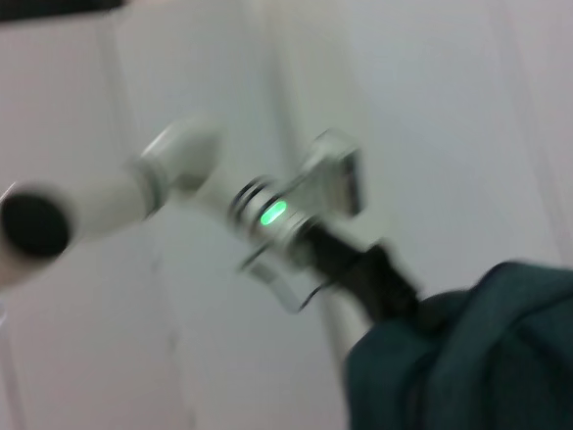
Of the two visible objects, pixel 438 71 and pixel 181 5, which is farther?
pixel 181 5

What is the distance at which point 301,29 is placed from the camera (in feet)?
4.096

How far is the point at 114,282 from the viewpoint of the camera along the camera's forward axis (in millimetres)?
1390

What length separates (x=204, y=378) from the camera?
1.369m

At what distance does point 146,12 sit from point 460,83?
901 millimetres

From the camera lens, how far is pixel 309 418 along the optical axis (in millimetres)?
1365

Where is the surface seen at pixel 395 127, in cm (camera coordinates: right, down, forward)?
(18.0, -14.5, 98.3)

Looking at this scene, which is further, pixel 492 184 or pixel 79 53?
pixel 79 53

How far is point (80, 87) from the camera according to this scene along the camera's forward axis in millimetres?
1419

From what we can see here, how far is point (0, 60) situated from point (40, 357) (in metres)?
0.692

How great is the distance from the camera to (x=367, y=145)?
3.561 ft

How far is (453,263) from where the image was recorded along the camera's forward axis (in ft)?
2.994

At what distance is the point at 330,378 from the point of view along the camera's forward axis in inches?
54.42

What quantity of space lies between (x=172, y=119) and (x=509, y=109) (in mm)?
887

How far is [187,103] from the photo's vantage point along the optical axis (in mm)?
1424

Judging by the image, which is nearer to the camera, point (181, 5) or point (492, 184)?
point (492, 184)

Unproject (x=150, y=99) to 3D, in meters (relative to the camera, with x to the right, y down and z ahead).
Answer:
(-0.323, -0.274, 1.424)

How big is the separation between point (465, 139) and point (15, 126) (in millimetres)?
1055

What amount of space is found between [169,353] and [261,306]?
23.4 cm

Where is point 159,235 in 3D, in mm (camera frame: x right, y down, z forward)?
(-300, 49, 1405)

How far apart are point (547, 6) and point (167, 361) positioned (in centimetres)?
107.4
